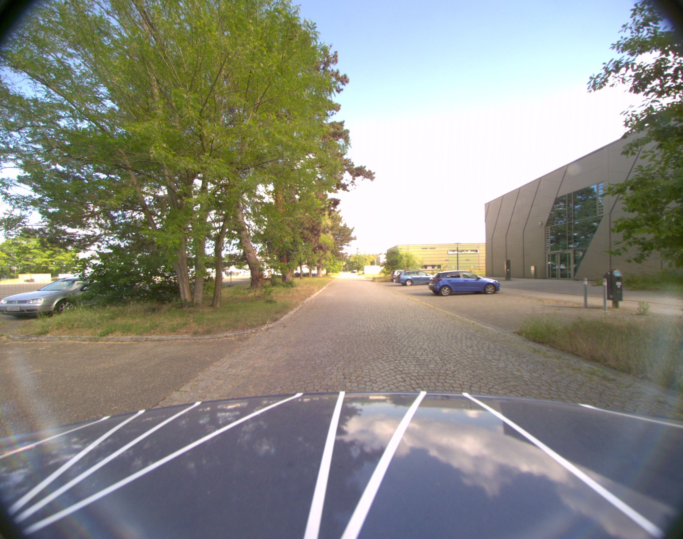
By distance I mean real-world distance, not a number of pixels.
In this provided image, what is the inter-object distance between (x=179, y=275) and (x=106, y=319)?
2.18m

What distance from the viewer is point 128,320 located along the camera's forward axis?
741 centimetres

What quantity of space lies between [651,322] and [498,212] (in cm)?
2725

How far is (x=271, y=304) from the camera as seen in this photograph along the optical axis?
32.8 ft

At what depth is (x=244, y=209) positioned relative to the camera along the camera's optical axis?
5.70m

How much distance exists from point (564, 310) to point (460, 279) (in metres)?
5.36

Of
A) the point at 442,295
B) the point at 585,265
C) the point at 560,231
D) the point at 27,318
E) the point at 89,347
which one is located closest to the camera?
the point at 89,347

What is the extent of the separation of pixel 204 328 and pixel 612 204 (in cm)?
890

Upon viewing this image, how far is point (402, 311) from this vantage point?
382 inches

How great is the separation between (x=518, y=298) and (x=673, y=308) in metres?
4.76

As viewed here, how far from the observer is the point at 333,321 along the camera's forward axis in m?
7.94

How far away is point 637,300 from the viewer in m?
10.4

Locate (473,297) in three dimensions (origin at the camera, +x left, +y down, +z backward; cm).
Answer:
(-775, 148, -1424)

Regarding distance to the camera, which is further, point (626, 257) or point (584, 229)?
point (584, 229)

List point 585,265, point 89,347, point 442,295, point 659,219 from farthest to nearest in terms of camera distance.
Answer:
point 585,265 > point 442,295 > point 89,347 > point 659,219

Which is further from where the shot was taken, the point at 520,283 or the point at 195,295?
the point at 520,283

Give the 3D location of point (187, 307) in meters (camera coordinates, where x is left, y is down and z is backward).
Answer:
(5.44, 1.24, -8.38)

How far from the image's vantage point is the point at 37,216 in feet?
22.8

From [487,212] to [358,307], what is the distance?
2946 centimetres

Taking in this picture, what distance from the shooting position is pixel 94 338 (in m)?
5.92

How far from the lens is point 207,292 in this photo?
1573 cm

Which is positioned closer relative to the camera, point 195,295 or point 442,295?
point 195,295

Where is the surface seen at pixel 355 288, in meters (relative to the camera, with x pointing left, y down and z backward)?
(-1.17, 1.47, -22.47)
